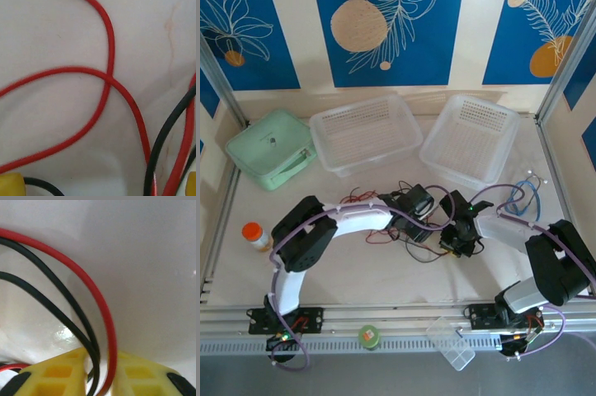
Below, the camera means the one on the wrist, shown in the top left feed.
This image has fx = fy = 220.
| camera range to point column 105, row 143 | 4 in |
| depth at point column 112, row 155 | 4 in |
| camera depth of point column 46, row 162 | 4 in |
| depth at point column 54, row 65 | 4 in |
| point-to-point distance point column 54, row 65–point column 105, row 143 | 2 in |
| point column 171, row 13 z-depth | 4 in |
